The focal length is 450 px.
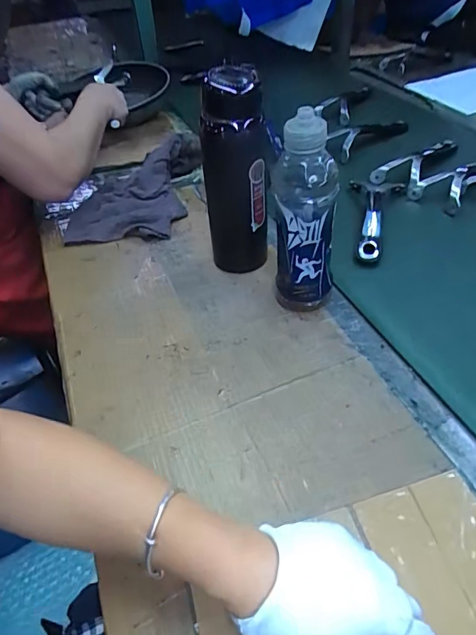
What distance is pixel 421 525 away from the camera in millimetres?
364

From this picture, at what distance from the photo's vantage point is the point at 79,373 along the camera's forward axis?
1.701 feet

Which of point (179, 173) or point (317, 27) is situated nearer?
point (179, 173)

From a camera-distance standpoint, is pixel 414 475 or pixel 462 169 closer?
pixel 414 475

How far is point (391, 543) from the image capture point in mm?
357

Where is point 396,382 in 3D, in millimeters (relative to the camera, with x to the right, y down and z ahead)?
(166, 68, 469)

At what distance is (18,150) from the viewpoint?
62.7 cm

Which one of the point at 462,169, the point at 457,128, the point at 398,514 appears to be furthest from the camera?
the point at 457,128

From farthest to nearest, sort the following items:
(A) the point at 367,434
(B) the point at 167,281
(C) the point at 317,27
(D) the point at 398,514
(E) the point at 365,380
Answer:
(C) the point at 317,27, (B) the point at 167,281, (E) the point at 365,380, (A) the point at 367,434, (D) the point at 398,514

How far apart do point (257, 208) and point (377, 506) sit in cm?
36.0

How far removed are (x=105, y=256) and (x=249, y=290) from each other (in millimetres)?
242

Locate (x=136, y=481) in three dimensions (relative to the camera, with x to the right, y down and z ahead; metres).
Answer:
(-0.072, 0.116, 0.316)

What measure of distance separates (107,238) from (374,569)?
0.580 meters

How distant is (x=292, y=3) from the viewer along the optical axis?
116.5 cm

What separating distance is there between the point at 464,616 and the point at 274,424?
0.208 meters

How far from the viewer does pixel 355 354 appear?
0.496m

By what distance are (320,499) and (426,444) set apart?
115mm

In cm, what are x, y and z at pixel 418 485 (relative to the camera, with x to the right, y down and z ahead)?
(15.7, 14.6, 38.8)

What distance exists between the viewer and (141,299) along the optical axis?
60.1 centimetres

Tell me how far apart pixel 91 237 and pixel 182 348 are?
0.289m

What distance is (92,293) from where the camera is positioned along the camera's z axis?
609 millimetres

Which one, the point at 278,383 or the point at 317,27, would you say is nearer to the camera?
the point at 278,383

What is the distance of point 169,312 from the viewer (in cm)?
57.5
